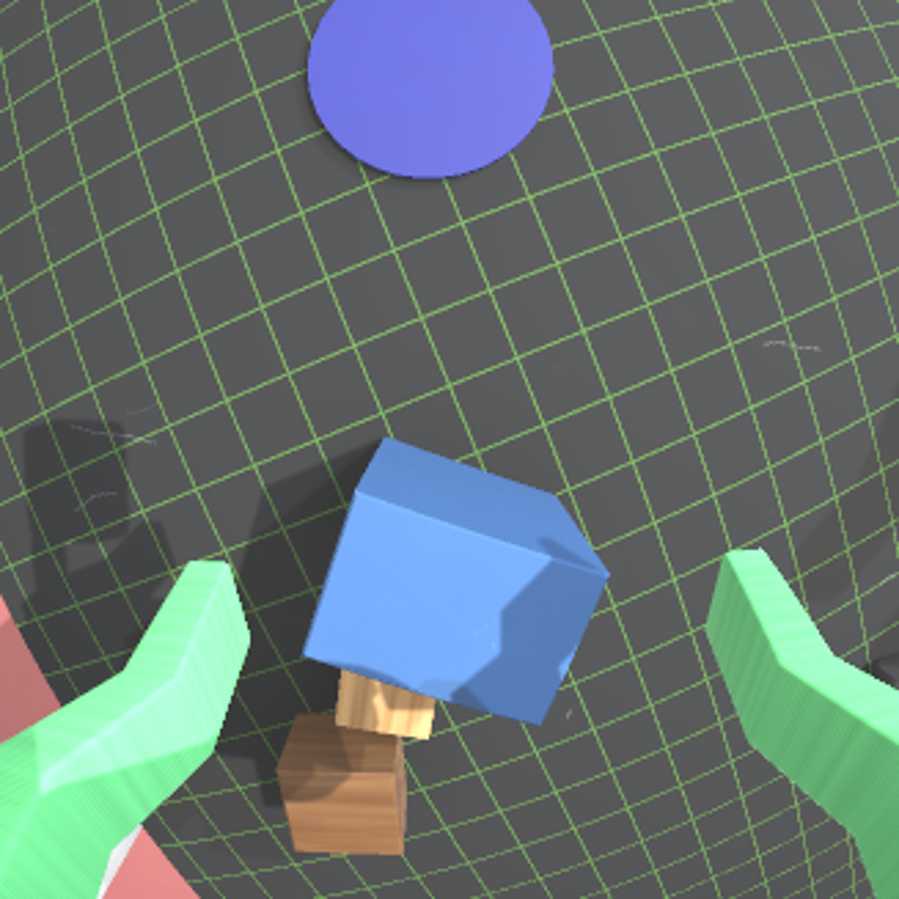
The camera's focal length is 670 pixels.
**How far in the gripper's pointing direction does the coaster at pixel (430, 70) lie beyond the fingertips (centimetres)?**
approx. 16 cm

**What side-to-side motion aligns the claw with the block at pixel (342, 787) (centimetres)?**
left: 5 cm

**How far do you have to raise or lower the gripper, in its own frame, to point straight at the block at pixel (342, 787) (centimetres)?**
down: 13 cm

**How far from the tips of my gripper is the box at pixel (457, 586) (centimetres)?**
approx. 4 cm

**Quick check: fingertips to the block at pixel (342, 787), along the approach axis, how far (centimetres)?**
approx. 4 cm

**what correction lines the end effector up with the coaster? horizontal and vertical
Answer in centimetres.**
left: 1 cm / up: 10 cm

